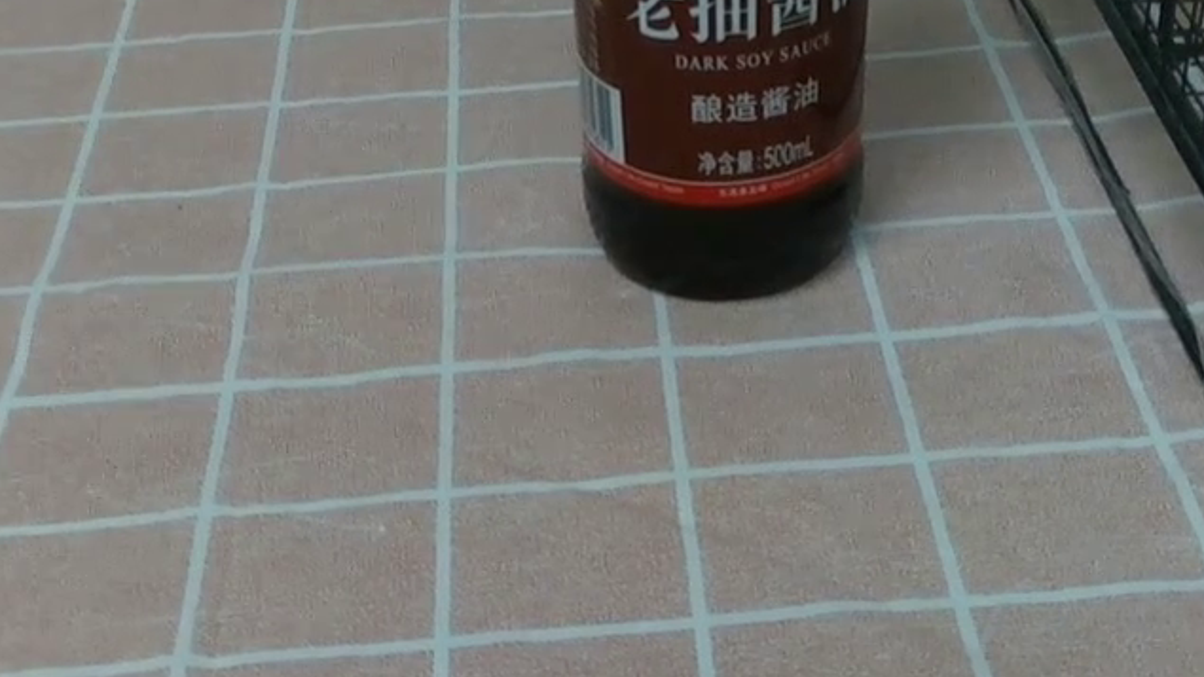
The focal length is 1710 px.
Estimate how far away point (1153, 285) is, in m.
0.40
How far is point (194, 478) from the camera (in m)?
0.37
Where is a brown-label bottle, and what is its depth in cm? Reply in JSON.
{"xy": [715, 40], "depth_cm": 35.4}
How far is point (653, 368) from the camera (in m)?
0.39
